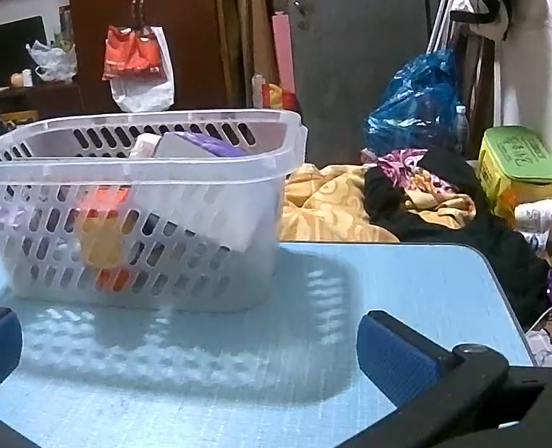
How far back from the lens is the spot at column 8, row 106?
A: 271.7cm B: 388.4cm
A
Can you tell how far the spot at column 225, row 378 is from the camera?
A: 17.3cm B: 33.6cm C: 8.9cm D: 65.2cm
B
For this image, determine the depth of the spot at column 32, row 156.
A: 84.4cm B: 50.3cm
B
